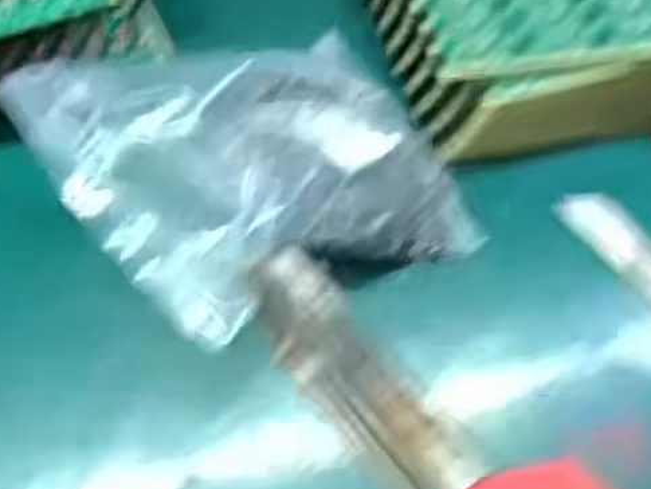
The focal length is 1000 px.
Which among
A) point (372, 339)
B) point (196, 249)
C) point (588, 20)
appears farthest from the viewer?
point (588, 20)

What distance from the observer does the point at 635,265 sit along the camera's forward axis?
1.449 feet

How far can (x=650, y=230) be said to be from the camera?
45.4 centimetres

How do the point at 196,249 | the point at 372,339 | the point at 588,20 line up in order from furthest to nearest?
the point at 588,20, the point at 372,339, the point at 196,249

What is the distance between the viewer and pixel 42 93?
377 mm

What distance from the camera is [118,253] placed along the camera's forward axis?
0.37 m

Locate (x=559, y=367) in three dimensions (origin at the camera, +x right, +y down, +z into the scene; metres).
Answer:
(0.094, 0.050, 0.410)

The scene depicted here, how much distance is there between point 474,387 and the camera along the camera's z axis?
0.41 meters

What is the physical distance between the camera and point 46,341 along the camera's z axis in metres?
0.39

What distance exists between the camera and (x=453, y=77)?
441 millimetres

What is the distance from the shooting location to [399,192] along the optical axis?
1.362 ft

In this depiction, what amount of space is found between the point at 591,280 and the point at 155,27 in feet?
0.74

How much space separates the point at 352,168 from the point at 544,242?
0.10m

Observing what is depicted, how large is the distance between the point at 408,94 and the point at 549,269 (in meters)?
0.11

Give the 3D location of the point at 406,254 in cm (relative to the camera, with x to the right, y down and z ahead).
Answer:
(3.3, 0.4, 42.2)

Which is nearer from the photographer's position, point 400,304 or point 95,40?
point 400,304

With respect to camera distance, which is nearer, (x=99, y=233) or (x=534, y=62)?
(x=99, y=233)

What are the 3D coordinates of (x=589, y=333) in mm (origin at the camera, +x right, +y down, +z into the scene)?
(108, 37, 417)

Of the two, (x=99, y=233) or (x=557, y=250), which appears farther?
(x=557, y=250)

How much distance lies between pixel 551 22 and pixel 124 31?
0.633 feet

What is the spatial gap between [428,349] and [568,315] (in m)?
0.06

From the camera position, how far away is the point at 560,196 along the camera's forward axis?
17.99 inches
